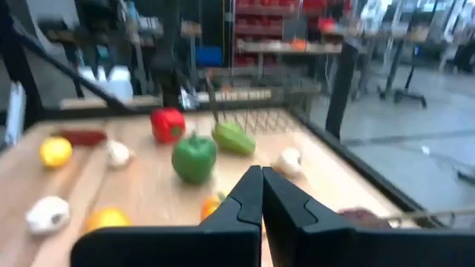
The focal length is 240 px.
Would you mind estimating how wide the green pepper @ <194, 156> is? Reply in plain English.
Answer: The green pepper @ <194, 156> has a width of 74 millimeters.
Which has the larger distance to the camera, the red pepper @ <167, 119> or the green pepper @ <194, 156>? Reply in plain English.
Answer: From the camera's viewpoint, the farther of the red pepper @ <167, 119> and the green pepper @ <194, 156> is the red pepper.
How wide do my fingers need to spread to hold the red pepper @ <167, 119>? Reply in plain English.
Answer: From the image, the width of the red pepper @ <167, 119> is estimated at 74 millimeters.
Give me the depth of the white garlic bulb @ <47, 217>. Reply in plain English.
Answer: The image puts the white garlic bulb @ <47, 217> at a depth of 317 millimeters.
